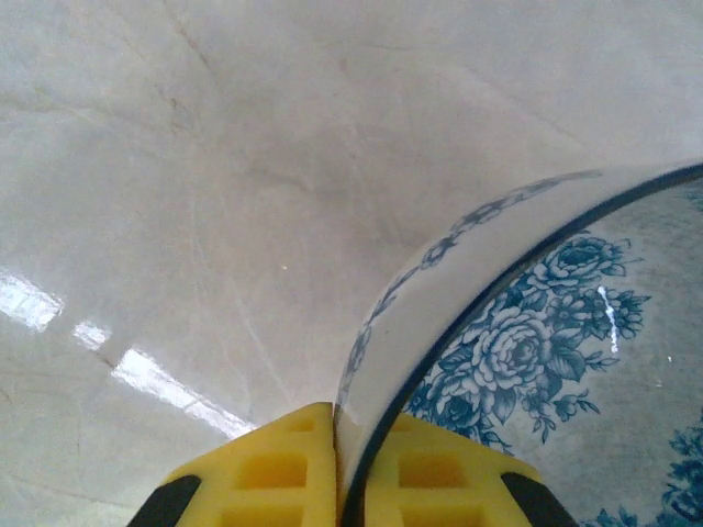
How far is the spot at pixel (352, 201) from where the picture was taken? No need to be exact. Spell it out. -> fifteen centimetres
The spot at pixel (488, 73) further away than the spot at pixel (424, 286)? -> yes
From the camera's point of view, which is nearer: the blue bowl at (549, 362) or the spot at pixel (533, 101)? -> the blue bowl at (549, 362)
Tell me how far into the scene the spot at pixel (278, 56) sits, measured from the camera. No need to be exact. Spell it out. -> thirteen centimetres
the depth at the spot at pixel (645, 312)? No need to be exact. Spell it out. -> twelve centimetres
If I'm looking through this camera, how far away is the spot at pixel (670, 504)? No need to be exact. Spell it out. -> twelve centimetres
